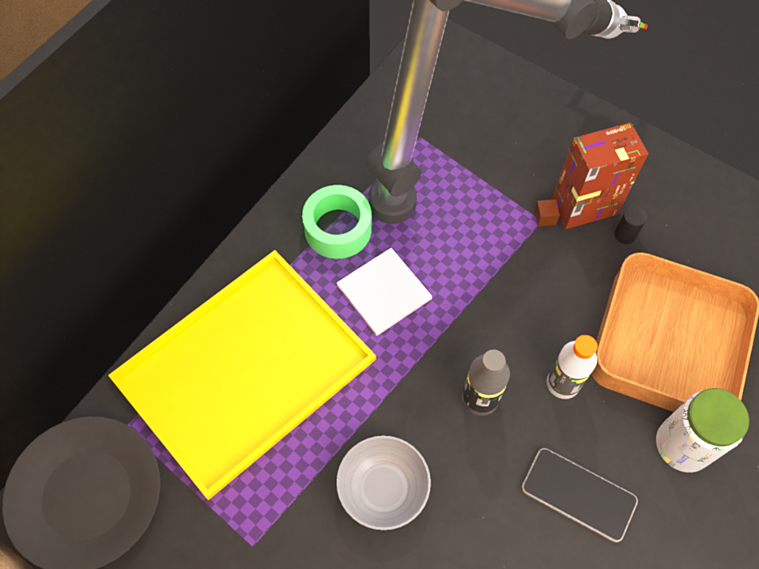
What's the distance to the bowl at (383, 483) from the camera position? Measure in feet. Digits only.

3.9

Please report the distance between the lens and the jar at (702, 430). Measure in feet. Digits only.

3.6

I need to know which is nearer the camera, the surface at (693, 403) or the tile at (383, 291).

surface at (693, 403)

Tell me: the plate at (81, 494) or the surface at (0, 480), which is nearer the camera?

plate at (81, 494)

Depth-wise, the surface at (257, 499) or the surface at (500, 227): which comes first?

surface at (257, 499)

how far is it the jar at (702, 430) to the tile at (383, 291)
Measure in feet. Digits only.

1.7

